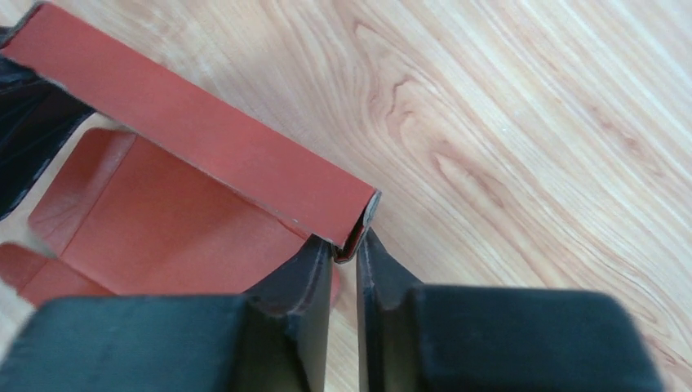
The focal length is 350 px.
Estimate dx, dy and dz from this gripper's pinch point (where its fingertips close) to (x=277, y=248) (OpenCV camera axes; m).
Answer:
(-0.028, 0.011, 0.037)

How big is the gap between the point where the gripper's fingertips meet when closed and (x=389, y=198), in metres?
0.054

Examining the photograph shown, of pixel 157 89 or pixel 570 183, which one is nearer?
pixel 157 89

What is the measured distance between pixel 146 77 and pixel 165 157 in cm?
8.6

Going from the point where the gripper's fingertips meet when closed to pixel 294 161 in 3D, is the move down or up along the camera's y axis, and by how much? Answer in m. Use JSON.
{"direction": "up", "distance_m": 0.028}

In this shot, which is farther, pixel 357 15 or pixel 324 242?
pixel 357 15

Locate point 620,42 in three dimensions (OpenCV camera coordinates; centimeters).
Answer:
(15.6, -8.5, 19.4)

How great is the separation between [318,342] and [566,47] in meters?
0.204

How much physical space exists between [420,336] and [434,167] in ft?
0.544

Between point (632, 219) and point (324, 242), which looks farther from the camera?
point (632, 219)

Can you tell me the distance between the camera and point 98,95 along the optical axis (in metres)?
0.107

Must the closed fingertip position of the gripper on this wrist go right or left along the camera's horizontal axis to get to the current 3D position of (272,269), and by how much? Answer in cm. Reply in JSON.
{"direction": "left", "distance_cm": 3.2}

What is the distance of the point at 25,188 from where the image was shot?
0.131 meters

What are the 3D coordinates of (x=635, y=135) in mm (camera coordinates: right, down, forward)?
(164, -33, 193)

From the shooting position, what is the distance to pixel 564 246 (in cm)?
19.2

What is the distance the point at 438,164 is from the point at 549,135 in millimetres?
64

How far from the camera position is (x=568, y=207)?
0.192 metres

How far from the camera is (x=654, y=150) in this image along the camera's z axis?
19.4cm

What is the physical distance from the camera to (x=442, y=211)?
0.627ft

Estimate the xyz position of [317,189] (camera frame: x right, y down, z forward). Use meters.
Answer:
(-0.008, -0.001, 0.108)

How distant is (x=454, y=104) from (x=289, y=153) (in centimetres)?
11.9

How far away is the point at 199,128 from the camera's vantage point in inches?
4.29

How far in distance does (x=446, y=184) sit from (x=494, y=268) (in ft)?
0.172

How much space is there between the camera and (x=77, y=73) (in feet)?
0.353

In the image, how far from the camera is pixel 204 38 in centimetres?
19.1
